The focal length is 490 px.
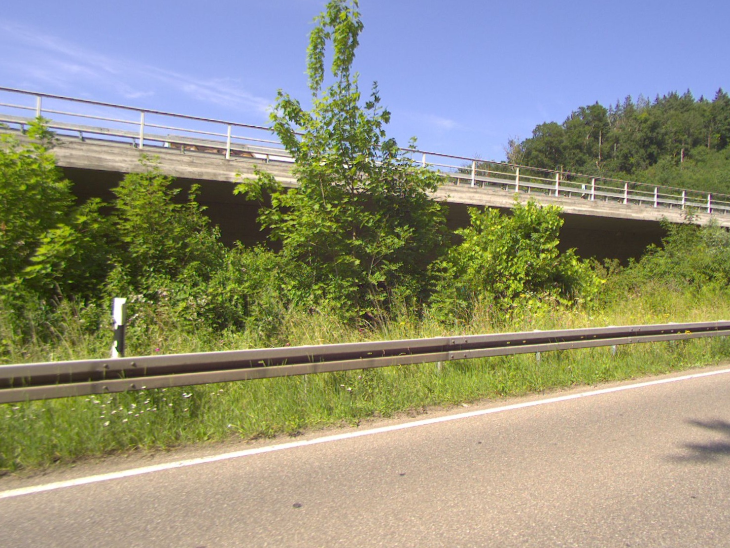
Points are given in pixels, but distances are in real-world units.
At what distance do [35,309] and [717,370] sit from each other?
10813mm

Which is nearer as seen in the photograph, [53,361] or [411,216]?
[53,361]

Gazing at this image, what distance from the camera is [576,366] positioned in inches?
284

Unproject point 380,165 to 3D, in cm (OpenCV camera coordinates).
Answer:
(35, -234, 1092)

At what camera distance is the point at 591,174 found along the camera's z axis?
2232 centimetres

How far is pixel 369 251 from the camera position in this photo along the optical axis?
997 cm

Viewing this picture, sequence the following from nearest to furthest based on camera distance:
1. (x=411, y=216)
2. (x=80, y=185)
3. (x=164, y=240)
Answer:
1. (x=164, y=240)
2. (x=411, y=216)
3. (x=80, y=185)

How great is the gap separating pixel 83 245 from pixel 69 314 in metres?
2.21

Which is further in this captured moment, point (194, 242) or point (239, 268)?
point (239, 268)

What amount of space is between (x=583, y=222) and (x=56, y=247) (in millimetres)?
25125

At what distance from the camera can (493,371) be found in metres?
6.52

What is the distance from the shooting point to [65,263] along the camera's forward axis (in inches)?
352

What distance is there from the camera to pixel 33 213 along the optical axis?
7.91 m

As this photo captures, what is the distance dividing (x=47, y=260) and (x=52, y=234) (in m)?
1.02

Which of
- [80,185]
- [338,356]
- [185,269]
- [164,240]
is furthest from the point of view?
[80,185]

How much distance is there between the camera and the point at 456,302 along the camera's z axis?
10915 mm

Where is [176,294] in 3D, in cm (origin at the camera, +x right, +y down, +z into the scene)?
(-318, 33, 826)

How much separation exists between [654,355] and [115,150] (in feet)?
44.0

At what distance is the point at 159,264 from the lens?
30.2 feet

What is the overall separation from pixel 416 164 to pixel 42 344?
271 inches

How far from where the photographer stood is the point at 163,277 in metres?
8.53

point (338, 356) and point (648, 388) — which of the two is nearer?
point (338, 356)

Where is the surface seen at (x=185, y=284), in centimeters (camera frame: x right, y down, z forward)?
(-341, 19, 927)
